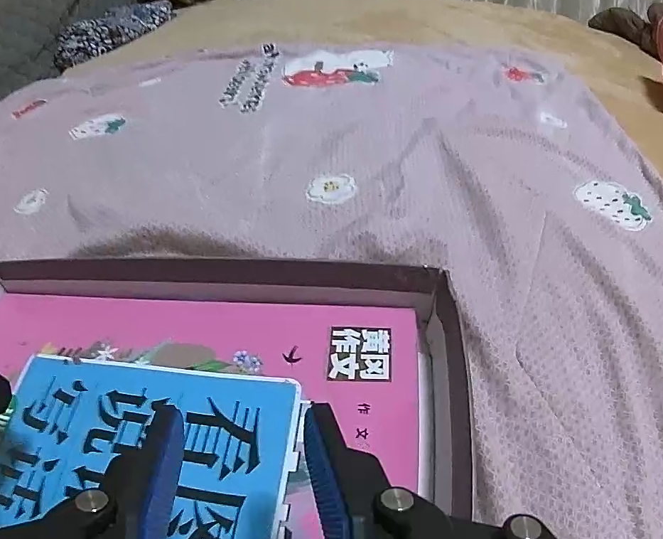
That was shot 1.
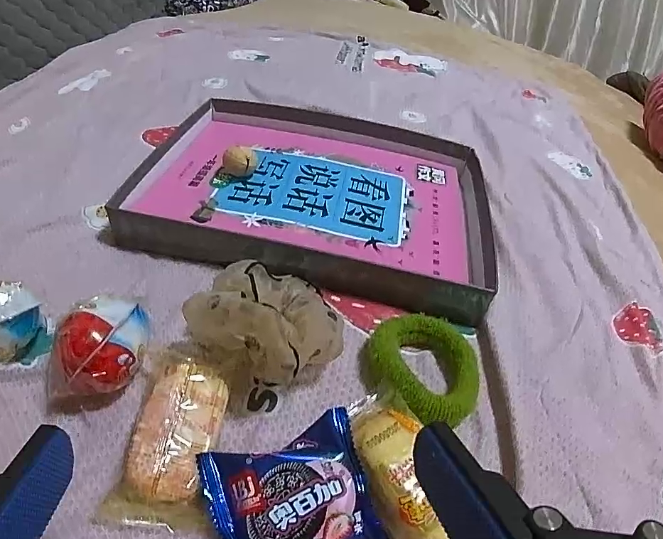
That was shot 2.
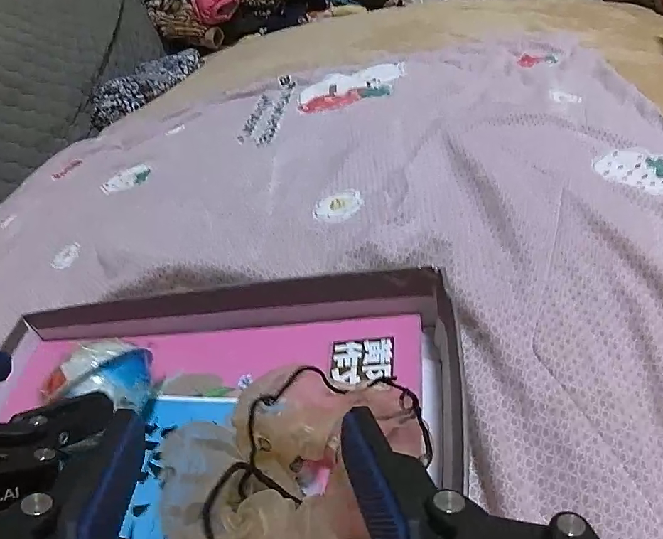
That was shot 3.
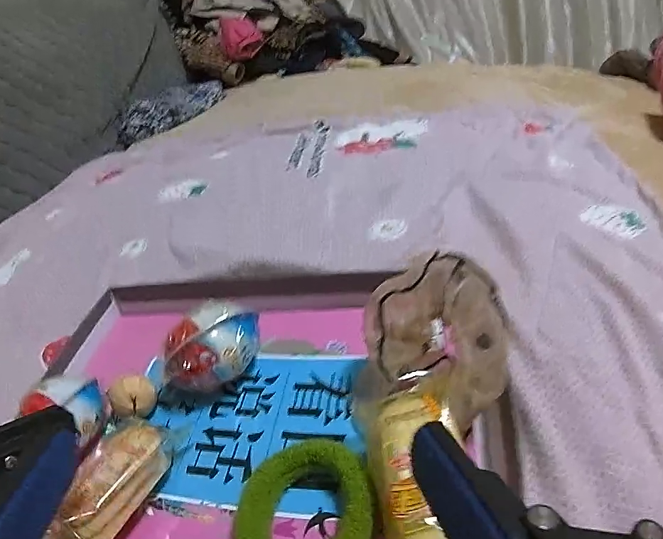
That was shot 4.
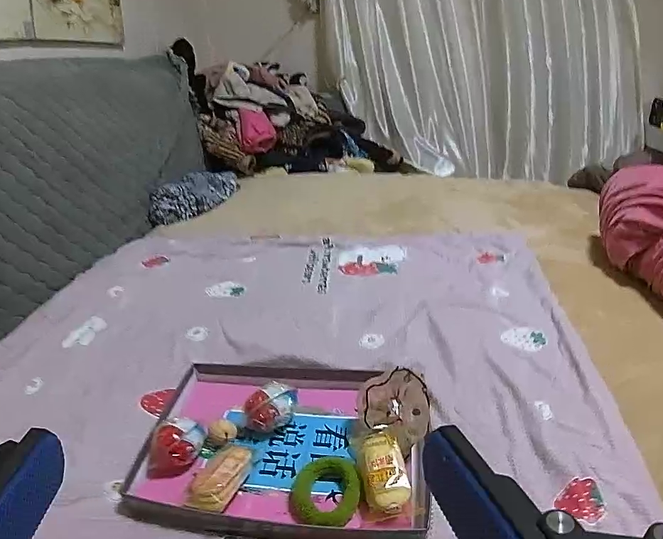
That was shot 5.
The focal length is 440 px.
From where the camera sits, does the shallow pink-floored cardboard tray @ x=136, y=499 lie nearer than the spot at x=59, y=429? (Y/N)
Y

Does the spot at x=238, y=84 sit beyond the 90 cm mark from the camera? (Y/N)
Y

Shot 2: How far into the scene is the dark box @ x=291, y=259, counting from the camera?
around 30.6 cm

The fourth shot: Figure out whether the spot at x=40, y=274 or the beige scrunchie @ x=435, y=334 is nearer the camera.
the beige scrunchie @ x=435, y=334

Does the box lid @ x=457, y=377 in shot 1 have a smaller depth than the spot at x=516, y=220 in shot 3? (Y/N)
Y

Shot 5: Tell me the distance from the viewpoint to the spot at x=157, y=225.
around 131.5 cm

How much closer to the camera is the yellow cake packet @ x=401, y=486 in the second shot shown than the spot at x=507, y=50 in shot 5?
211.1 cm

